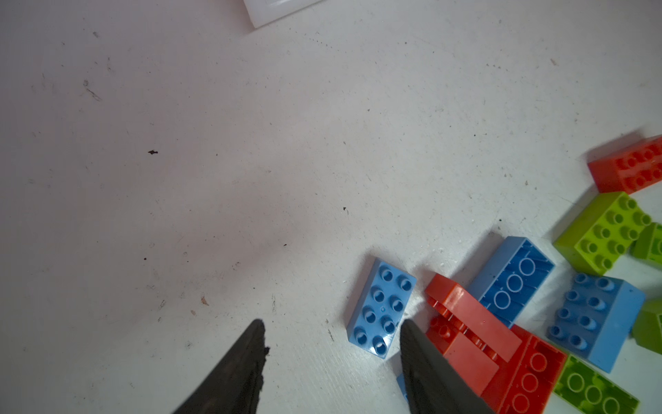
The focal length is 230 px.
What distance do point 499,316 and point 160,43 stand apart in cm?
36.9

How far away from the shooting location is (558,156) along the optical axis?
21.3 cm

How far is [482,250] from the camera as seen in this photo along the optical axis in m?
0.206

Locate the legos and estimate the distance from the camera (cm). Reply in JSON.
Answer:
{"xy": [381, 308], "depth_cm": 18.3}

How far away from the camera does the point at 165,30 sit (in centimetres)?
21.2

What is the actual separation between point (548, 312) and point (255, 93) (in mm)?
319

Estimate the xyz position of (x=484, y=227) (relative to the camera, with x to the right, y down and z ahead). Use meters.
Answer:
(0.135, 0.021, 0.207)

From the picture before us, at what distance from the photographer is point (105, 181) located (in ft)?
0.661

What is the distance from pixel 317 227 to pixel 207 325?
0.397ft

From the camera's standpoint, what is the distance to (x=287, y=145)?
208 millimetres

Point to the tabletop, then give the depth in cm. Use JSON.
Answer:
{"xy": [214, 179], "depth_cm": 20.4}

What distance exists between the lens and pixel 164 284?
0.646ft

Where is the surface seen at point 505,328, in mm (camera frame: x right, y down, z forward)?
(128, 87, 172)

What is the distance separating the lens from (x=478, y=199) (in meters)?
0.209

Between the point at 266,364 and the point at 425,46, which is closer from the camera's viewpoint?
the point at 266,364

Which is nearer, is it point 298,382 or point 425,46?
point 298,382

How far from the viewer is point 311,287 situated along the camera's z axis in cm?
20.0

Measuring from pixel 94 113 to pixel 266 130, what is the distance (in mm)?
153
